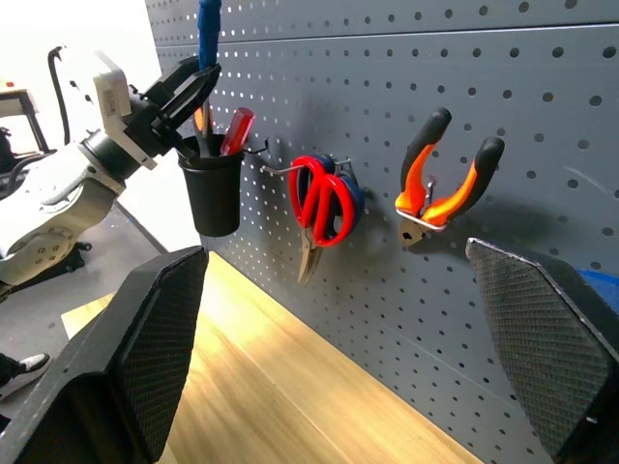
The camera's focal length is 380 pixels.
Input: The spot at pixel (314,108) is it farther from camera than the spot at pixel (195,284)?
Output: yes
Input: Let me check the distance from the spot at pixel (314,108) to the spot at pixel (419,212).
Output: 6.7 inches
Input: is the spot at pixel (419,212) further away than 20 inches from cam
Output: no
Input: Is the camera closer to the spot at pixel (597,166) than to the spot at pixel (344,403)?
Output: yes
